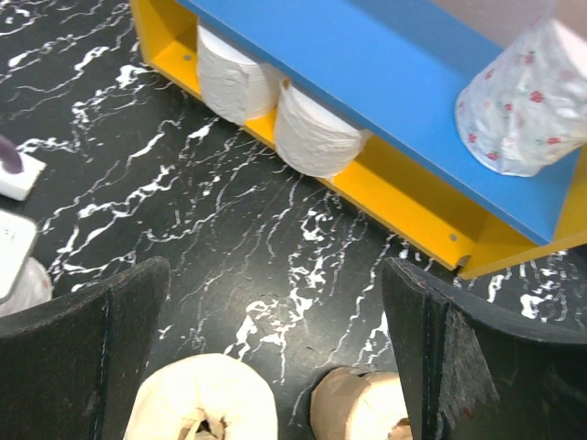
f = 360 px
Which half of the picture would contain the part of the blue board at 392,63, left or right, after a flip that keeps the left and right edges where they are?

right

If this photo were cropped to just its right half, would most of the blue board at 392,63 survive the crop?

yes

